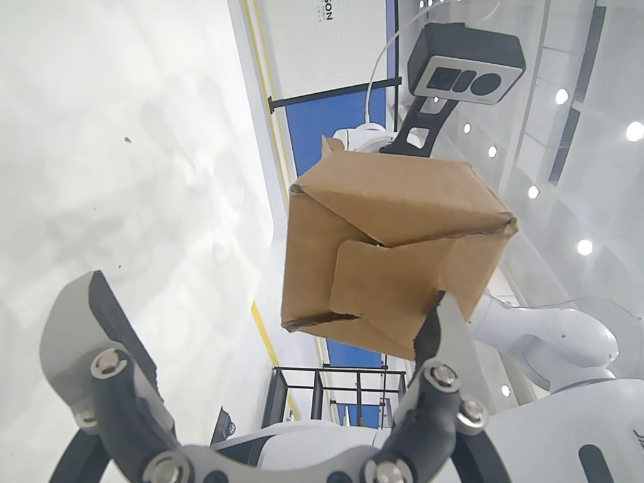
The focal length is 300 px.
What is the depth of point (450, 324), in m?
0.100
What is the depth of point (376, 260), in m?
0.116
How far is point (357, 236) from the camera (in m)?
0.116
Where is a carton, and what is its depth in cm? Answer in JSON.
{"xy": [391, 255], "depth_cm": 11.3}
